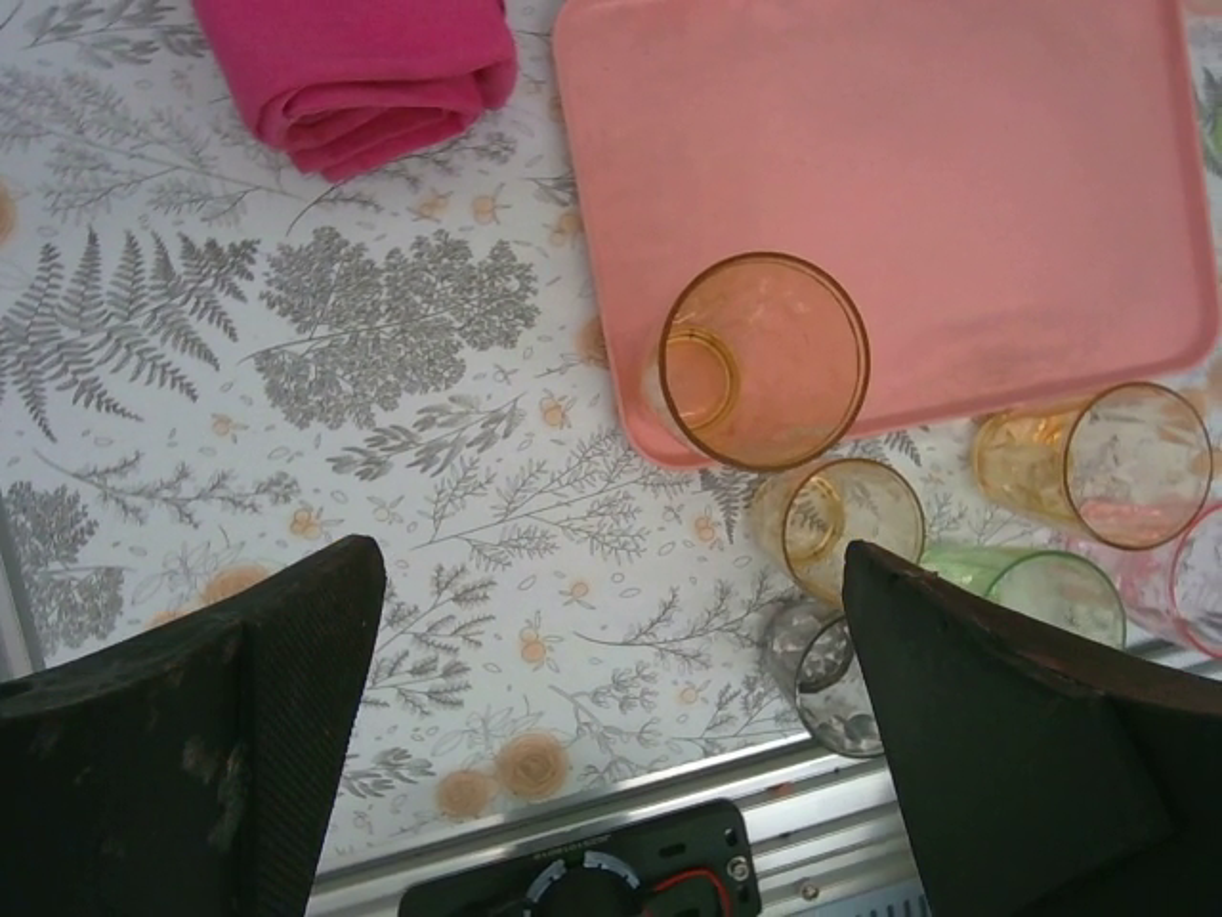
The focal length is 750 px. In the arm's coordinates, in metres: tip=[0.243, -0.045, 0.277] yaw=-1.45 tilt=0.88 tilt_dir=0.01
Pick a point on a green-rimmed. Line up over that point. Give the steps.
Green-rimmed: pixel (1054, 587)
Where the gripper would land: (551, 496)
Error right in the picture ≈ 0.254 m
Error up in the picture ≈ -0.046 m
Picture right, in the arm's axes = (cos(yaw), sin(yaw)) = (cos(-1.45), sin(-1.45)) = (0.121, -0.993)
Picture up, in the arm's axes = (-sin(yaw), cos(yaw)) = (0.993, 0.121)
Move = error right × picture right + error up × picture up = 0.254 × (0.121, -0.993) + (-0.046) × (0.993, 0.121) = (-0.015, -0.258) m
Target = tip + move = (0.243, -0.045) + (-0.015, -0.258) = (0.228, -0.303) m
Length of the move = √((-0.015)² + (-0.258)²) = 0.258 m
Lined up before moving (within 0.02 m)? 0.258 ≥ 0.02, so no
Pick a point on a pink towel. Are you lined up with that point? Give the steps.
Pink towel: pixel (346, 85)
Where the gripper would land: (551, 496)
Error right in the picture ≈ -0.093 m
Error up in the picture ≈ 0.186 m
Picture right, in the arm's axes = (cos(yaw), sin(yaw)) = (cos(-1.45), sin(-1.45)) = (0.121, -0.993)
Picture up, in the arm's axes = (-sin(yaw), cos(yaw)) = (0.993, 0.121)
Move = error right × picture right + error up × picture up = -0.093 × (0.121, -0.993) + 0.186 × (0.993, 0.121) = (0.173, 0.115) m
Target = tip + move = (0.243, -0.045) + (0.173, 0.115) = (0.416, 0.070) m
Length of the move = √(0.173² + 0.115²) = 0.208 m
Lined up (within 0.02 m)? 0.208 ≥ 0.02, so no
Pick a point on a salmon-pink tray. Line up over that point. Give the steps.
Salmon-pink tray: pixel (982, 163)
Where the gripper would land: (551, 496)
Error right in the picture ≈ 0.255 m
Error up in the picture ≈ 0.196 m
Picture right, in the arm's axes = (cos(yaw), sin(yaw)) = (cos(-1.45), sin(-1.45)) = (0.121, -0.993)
Picture up, in the arm's axes = (-sin(yaw), cos(yaw)) = (0.993, 0.121)
Move = error right × picture right + error up × picture up = 0.255 × (0.121, -0.993) + 0.196 × (0.993, 0.121) = (0.225, -0.229) m
Target = tip + move = (0.243, -0.045) + (0.225, -0.229) = (0.468, -0.274) m
Length of the move = √(0.225² + (-0.229)²) = 0.321 m
Lined up before moving (within 0.02 m)? 0.321 ≥ 0.02, so no
